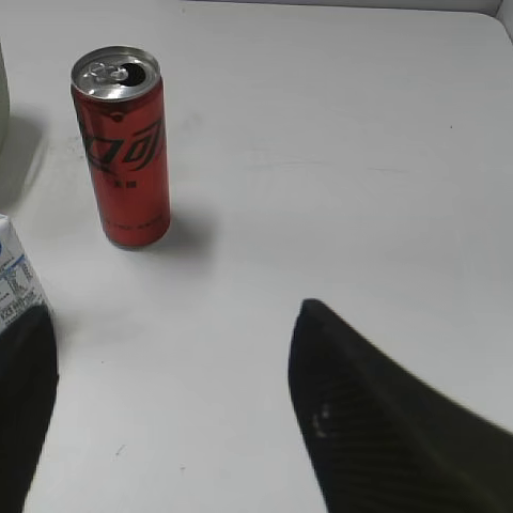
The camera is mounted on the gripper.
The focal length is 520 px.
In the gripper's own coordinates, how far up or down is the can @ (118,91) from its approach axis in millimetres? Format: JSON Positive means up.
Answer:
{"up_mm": 26}
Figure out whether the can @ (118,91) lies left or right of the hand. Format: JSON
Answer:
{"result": "left"}
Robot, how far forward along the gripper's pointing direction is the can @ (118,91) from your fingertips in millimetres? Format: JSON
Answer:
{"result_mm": 202}
